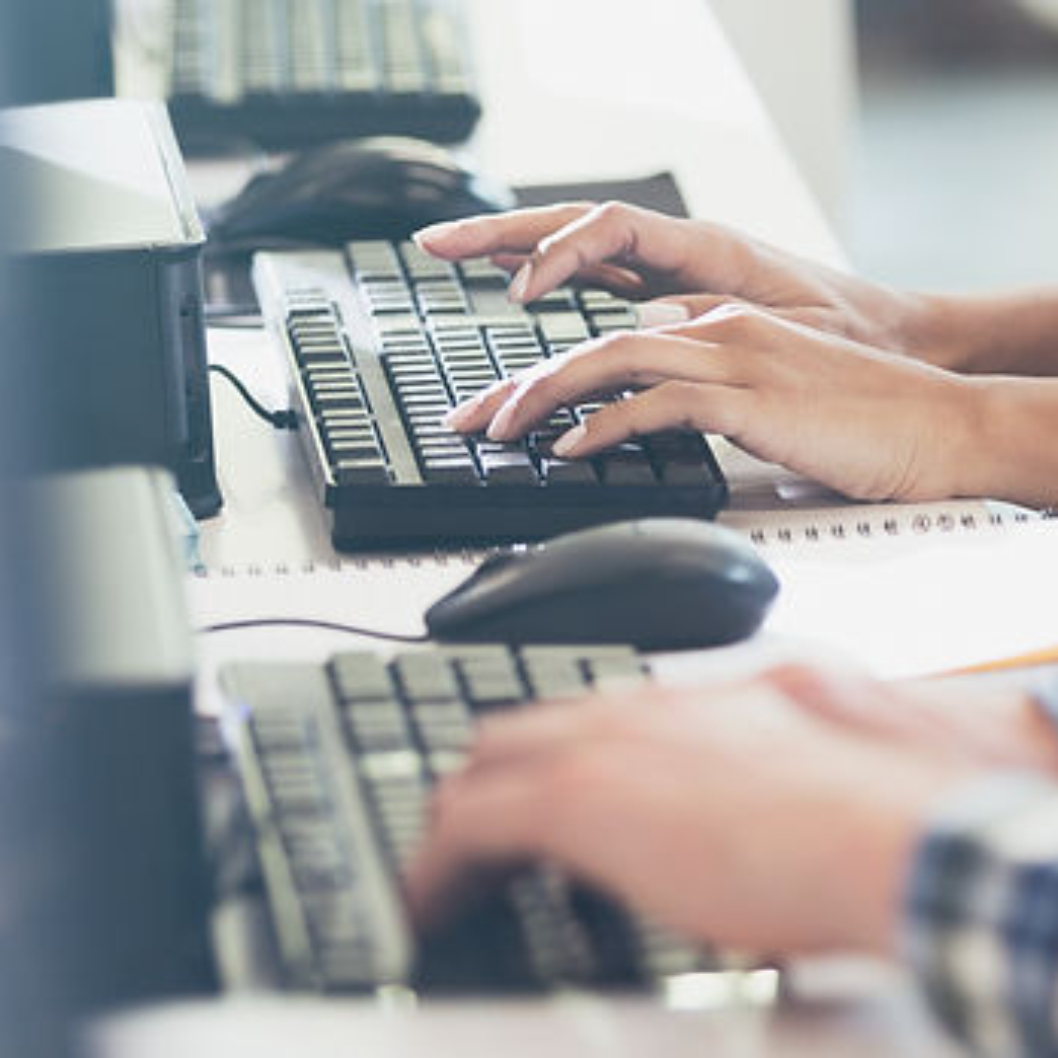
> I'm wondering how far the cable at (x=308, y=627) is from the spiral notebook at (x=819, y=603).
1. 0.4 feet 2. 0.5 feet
2. 0.5 feet
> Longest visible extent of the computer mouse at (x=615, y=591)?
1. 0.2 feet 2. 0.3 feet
2. 0.3 feet
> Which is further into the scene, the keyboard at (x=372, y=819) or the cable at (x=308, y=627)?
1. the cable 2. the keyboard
1. the cable
